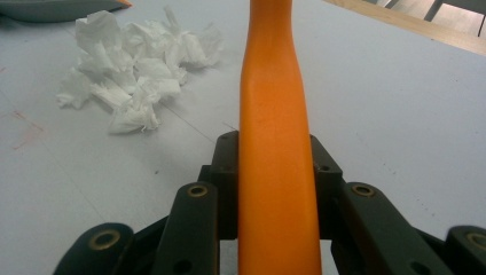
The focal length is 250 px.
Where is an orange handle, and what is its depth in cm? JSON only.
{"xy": [277, 207], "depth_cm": 7.0}
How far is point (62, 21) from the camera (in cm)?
31.2
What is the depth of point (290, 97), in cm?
8.6
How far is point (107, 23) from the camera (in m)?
0.213
